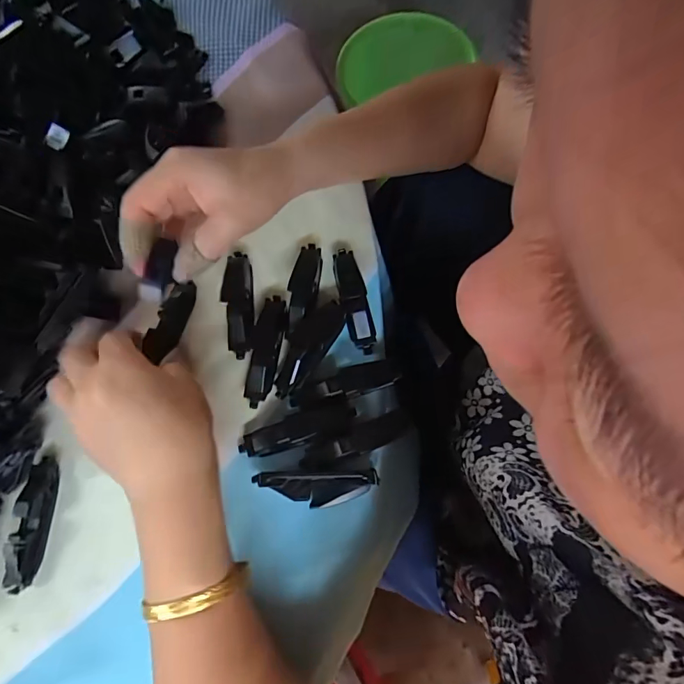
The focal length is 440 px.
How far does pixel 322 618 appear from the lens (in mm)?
290

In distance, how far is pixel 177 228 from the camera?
0.317 meters

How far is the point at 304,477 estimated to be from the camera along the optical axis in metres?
0.285

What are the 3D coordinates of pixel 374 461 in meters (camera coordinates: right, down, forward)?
(0.022, 0.082, 0.303)

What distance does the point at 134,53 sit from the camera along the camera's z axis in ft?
1.189

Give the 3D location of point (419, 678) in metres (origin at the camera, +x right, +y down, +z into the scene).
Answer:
(0.168, 0.729, 0.958)

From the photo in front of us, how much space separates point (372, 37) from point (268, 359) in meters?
1.071

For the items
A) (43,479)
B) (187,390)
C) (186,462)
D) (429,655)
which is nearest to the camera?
(186,462)

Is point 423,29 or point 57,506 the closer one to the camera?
point 57,506

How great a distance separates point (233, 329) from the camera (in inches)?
12.58

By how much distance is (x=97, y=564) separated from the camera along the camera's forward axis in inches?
11.41

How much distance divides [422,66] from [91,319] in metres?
1.240

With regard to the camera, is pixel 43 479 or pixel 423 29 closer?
pixel 43 479

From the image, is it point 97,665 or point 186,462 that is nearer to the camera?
point 186,462

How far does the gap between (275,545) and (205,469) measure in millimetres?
82

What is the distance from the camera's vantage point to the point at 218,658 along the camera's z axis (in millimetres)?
217

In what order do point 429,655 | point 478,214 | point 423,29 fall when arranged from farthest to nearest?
point 423,29 → point 429,655 → point 478,214

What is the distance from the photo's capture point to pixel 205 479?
233mm

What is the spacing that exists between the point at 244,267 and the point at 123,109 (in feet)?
0.520

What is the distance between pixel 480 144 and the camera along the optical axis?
1.192 feet

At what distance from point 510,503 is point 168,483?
0.611 feet

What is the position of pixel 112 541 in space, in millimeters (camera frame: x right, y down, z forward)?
(-153, 133, 294)

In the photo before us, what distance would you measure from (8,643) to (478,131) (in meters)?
0.486
